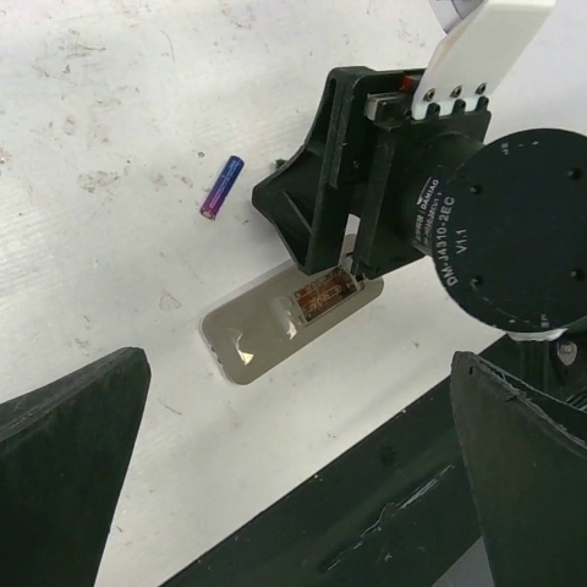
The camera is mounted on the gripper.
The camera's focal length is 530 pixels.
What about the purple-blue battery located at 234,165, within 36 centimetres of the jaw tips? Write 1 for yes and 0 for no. 1
